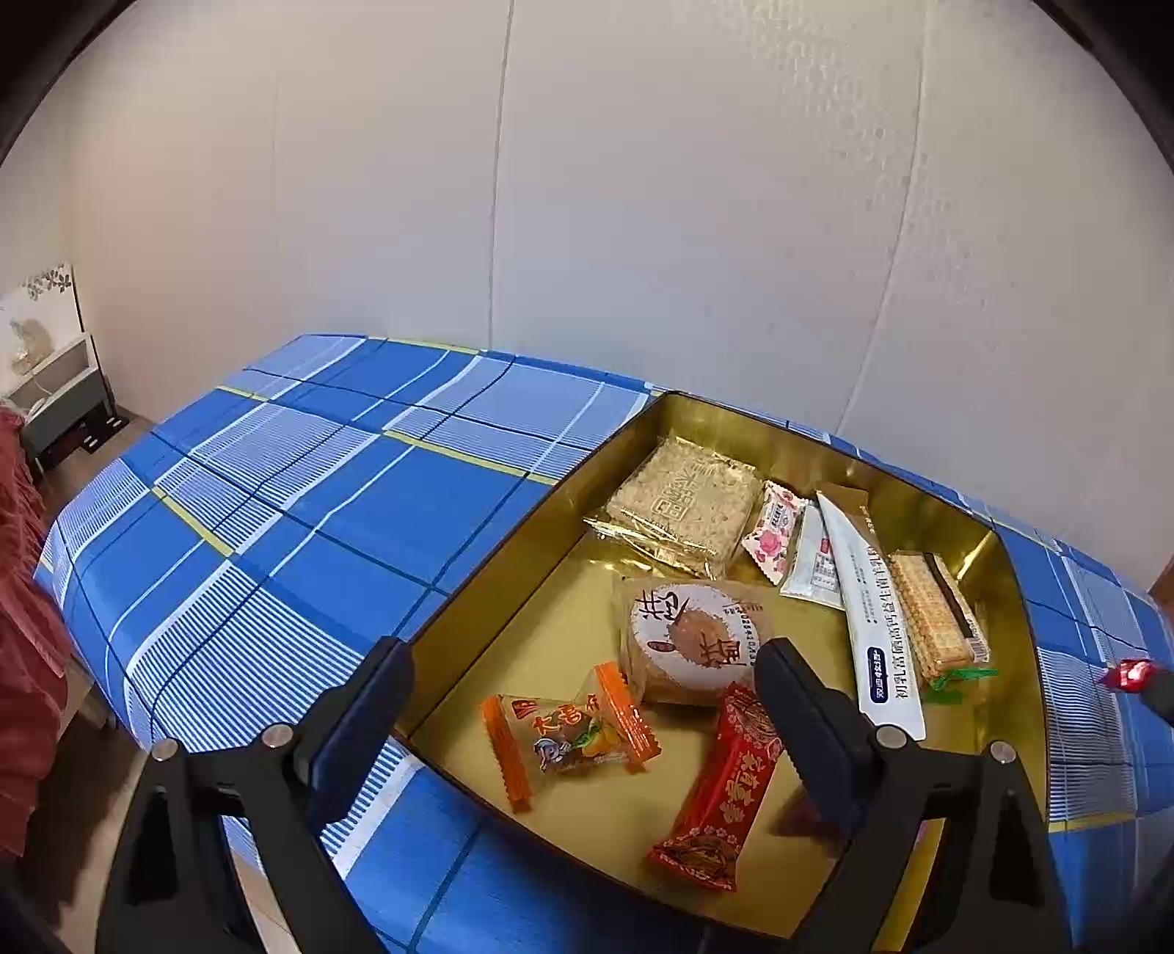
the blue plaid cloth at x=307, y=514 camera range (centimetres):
25.3
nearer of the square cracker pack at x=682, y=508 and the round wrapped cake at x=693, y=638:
round wrapped cake
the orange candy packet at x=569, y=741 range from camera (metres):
0.148
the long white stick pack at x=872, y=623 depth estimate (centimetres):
19.7
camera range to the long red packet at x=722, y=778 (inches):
5.5
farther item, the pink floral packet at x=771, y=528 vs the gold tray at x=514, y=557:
pink floral packet
